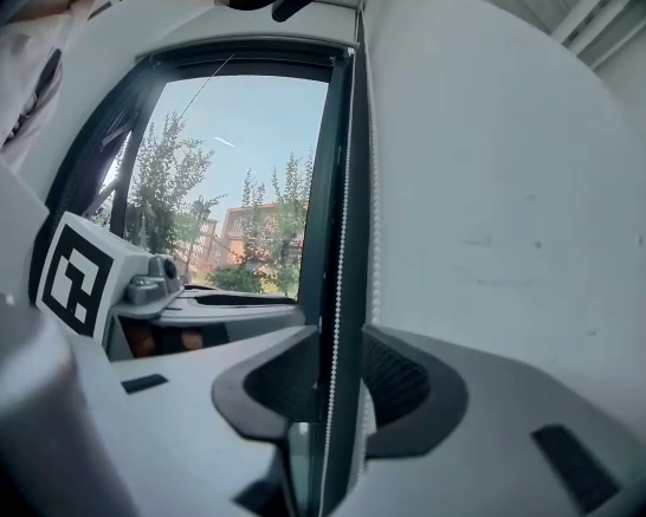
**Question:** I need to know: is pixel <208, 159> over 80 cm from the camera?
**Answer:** No.

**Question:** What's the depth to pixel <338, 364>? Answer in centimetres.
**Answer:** The camera is 19.7 cm from pixel <338, 364>.

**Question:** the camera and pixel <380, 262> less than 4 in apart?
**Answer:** No.

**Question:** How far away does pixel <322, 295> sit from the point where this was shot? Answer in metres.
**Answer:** Its depth is about 0.245 m.

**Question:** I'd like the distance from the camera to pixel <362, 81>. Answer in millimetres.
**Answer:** Somewhere near 272 mm.

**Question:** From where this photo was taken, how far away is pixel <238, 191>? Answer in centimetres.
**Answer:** Roughly 44.0 cm.

